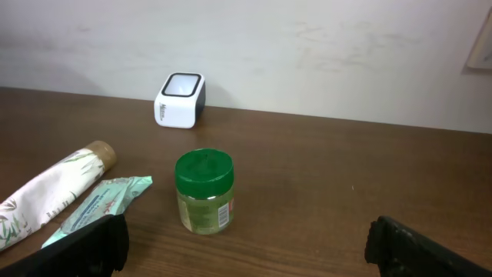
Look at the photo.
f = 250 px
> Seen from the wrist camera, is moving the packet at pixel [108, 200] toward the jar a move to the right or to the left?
right
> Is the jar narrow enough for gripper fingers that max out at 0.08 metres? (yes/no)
Yes
